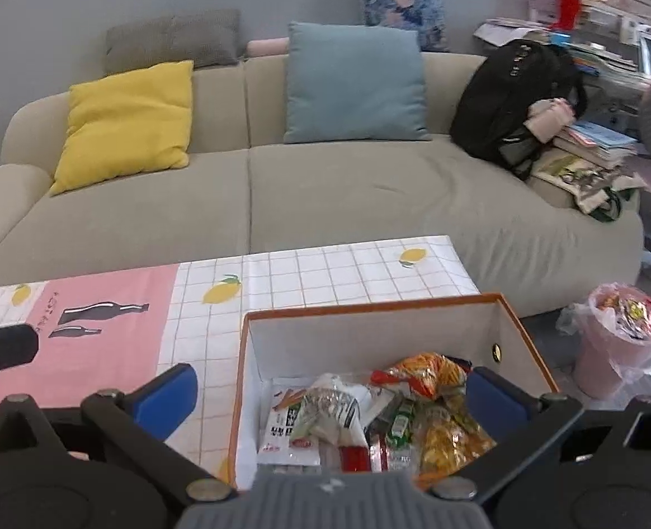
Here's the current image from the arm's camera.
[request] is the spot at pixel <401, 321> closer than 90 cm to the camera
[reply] yes
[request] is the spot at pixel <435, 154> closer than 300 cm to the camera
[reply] yes
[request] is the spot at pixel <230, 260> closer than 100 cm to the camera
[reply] yes
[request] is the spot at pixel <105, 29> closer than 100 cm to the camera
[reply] no
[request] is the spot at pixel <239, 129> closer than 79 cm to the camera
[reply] no
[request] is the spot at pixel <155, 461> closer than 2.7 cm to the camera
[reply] no
